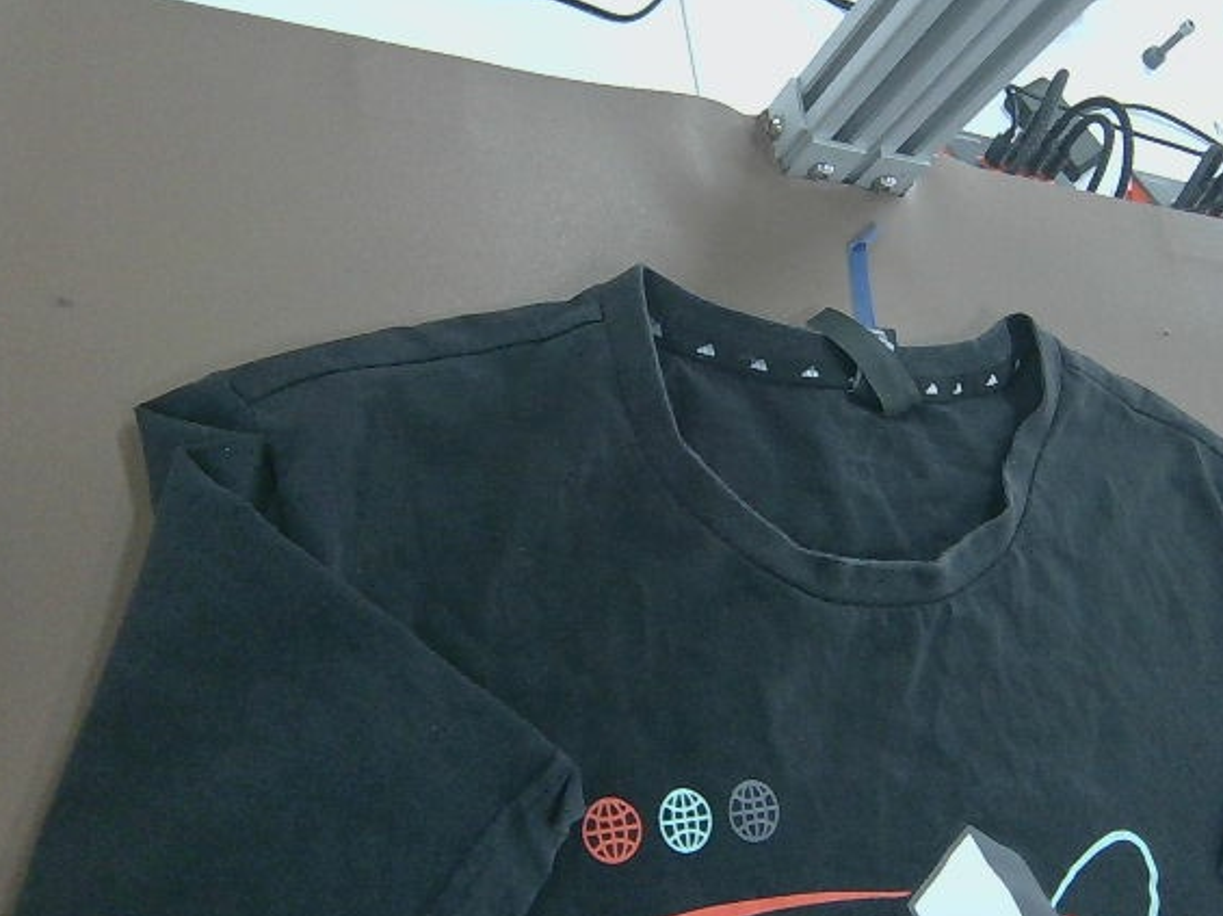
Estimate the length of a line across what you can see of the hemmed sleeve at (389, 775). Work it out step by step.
Real size ≈ 12.5 cm
Edge pixels: (98, 689), (567, 828)
Size in the image = √((567 - 98)² + (828 - 689)²) = 489 px
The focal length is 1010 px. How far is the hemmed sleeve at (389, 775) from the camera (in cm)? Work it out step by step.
Depth = focal length · real size / size in the image = 1010 · 12.5 / 489 = 25.8 cm
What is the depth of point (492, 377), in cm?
32.4
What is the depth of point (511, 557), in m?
0.30
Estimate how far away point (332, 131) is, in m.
0.34
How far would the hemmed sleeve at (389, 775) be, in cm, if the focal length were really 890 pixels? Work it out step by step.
Depth = focal length · real size / size in the image = 890 · 12.5 / 489 = 22.8 cm
